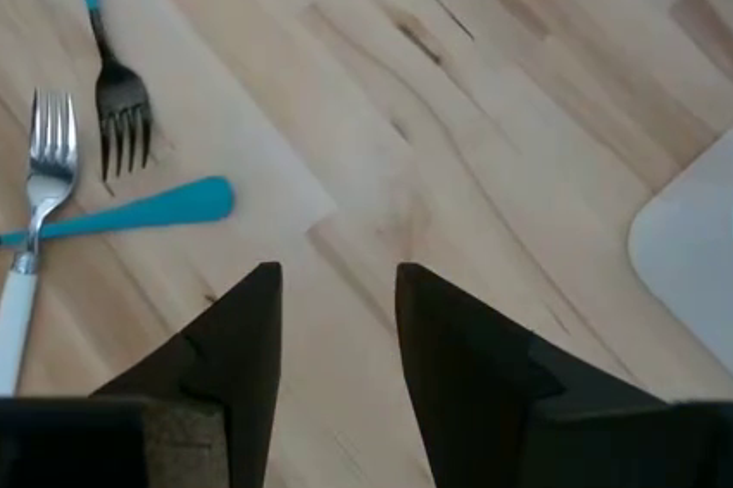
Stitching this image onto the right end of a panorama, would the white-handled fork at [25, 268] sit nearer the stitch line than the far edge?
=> yes
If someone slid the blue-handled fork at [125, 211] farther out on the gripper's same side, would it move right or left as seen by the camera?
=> left
